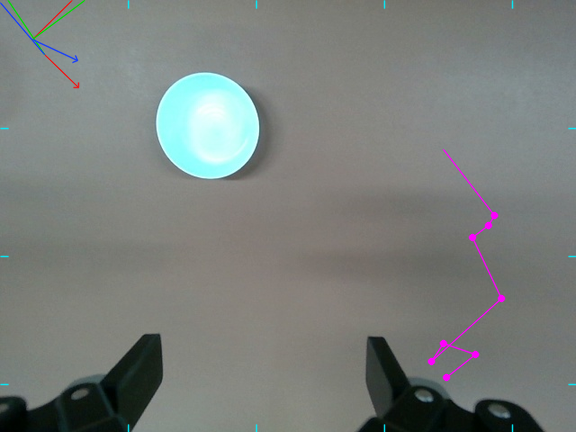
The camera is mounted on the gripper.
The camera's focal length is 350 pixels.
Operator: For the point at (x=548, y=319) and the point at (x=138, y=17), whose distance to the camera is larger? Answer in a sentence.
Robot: It's the point at (x=548, y=319).
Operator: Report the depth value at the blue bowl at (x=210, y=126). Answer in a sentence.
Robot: I'd say 438 mm.
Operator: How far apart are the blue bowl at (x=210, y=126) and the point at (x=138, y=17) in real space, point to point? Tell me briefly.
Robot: Just about 153 mm.
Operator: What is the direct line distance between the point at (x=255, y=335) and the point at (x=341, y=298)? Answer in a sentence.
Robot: My estimate is 137 mm.
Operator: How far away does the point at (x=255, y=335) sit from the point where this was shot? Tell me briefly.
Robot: 513 mm, roughly.
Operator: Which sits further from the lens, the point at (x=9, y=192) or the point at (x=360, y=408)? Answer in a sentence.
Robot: The point at (x=360, y=408) is the farther one.
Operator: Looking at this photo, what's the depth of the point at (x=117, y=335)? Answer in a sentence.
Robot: The depth is 513 mm.
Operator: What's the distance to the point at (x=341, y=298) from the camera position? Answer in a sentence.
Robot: It's roughly 499 mm from the lens.
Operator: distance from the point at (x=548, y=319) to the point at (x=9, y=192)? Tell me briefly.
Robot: Around 780 mm, point to point.
